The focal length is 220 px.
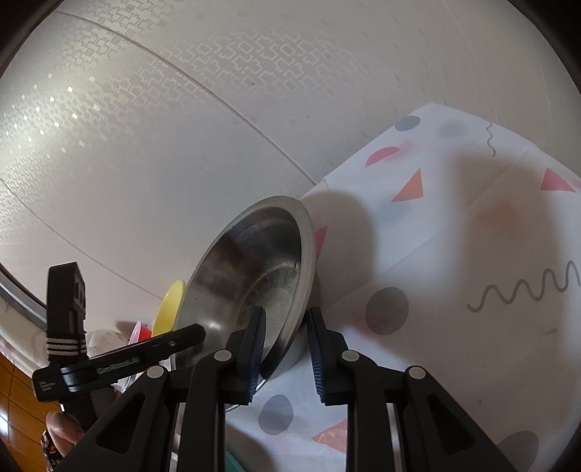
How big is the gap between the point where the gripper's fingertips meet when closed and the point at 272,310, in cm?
6.0

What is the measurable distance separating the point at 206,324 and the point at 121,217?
0.238 metres

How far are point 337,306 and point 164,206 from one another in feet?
0.876

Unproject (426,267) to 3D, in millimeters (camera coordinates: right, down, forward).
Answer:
(82, 8, 111)

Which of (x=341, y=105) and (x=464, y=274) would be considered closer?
(x=464, y=274)

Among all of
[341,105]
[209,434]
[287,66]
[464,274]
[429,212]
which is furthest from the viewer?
[341,105]

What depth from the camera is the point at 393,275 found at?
0.415 ft

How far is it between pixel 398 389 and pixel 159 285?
17.23 inches

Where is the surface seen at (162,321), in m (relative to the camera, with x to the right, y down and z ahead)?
(-0.189, 0.105, 0.295)

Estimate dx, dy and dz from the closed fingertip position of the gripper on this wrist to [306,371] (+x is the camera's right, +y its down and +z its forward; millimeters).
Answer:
(13, 43, 5)

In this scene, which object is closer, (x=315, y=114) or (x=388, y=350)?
(x=388, y=350)

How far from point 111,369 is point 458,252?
23.4cm

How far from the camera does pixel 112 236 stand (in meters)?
0.302

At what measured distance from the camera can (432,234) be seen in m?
0.117

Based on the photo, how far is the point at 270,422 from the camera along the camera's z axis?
0.421ft

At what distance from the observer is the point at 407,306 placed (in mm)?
110

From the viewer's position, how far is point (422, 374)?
6.1 cm

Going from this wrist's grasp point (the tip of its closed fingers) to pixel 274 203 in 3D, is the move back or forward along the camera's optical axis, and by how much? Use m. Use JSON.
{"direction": "forward", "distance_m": 0.037}

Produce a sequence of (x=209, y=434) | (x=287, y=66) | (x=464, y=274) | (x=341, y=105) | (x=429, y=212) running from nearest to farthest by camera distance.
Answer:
1. (x=209, y=434)
2. (x=464, y=274)
3. (x=429, y=212)
4. (x=287, y=66)
5. (x=341, y=105)

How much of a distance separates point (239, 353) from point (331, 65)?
0.896ft

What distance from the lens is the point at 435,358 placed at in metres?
0.083

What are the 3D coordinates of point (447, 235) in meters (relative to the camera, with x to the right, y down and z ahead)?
(0.097, -0.011, 0.109)

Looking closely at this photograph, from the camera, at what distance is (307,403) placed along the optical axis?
0.120 metres

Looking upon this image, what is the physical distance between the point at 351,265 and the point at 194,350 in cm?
14.3

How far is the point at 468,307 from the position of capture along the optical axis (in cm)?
8.2

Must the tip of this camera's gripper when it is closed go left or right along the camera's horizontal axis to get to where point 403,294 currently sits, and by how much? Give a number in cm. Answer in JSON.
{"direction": "right", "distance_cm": 6.7}

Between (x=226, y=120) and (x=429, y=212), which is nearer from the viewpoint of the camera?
(x=429, y=212)
